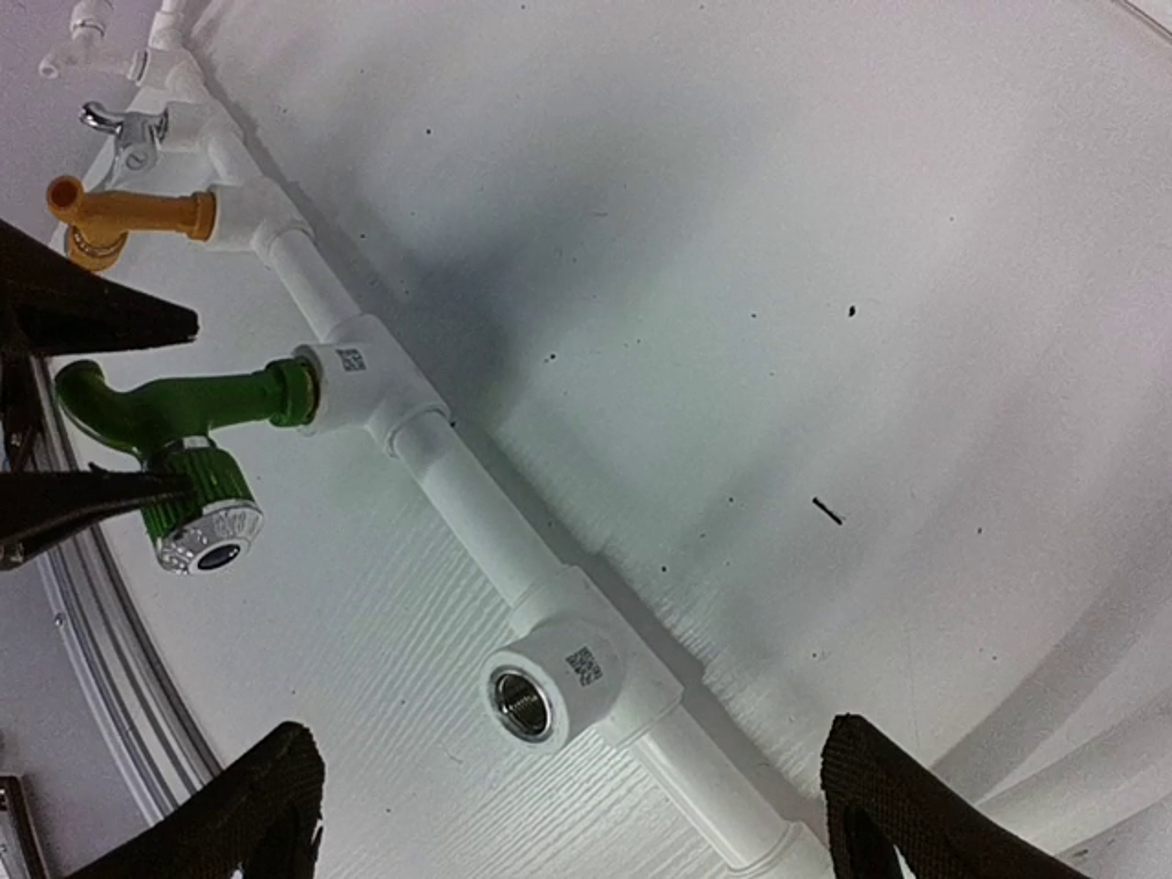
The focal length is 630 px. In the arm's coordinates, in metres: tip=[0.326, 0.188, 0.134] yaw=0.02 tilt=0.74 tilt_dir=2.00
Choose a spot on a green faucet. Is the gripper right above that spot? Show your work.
Green faucet: at (182, 412)
Spot straight below the gripper: (707, 650)
Gap right in the image ≈ -0.160 m
Gap up in the image ≈ 0.081 m
Image right, in the arm's axes = (cos(yaw), sin(yaw)) = (cos(0.02), sin(0.02)) = (1.000, 0.020)
Image up, in the arm's axes = (-sin(yaw), cos(yaw)) = (-0.020, 1.000)
Move = gap right × image right + gap up × image up = -0.160 × (1.000, 0.020) + 0.081 × (-0.020, 1.000) = (-0.162, 0.078) m
New position = tip + move = (0.326, 0.188) + (-0.162, 0.078) = (0.164, 0.266) m
Length of the move = √((-0.162)² + 0.078²) = 0.180 m
Lined up (within 0.02 m)? 0.180 ≥ 0.02, so no
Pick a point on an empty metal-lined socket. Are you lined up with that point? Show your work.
Empty metal-lined socket: at (524, 700)
Spot straight below the gripper: (707, 650)
Gap right in the image ≈ -0.050 m
Gap up in the image ≈ -0.010 m
Image right, in the arm's axes = (cos(yaw), sin(yaw)) = (cos(0.02), sin(0.02)) = (1.000, 0.020)
Image up, in the arm's axes = (-sin(yaw), cos(yaw)) = (-0.020, 1.000)
Move = gap right × image right + gap up × image up = -0.050 × (1.000, 0.020) + (-0.010) × (-0.020, 1.000) = (-0.050, -0.011) m
New position = tip + move = (0.326, 0.188) + (-0.050, -0.011) = (0.276, 0.177) m
Length of the move = √((-0.050)² + (-0.011)²) = 0.051 m
Lined up (within 0.02 m)? 0.051 ≥ 0.02, so no
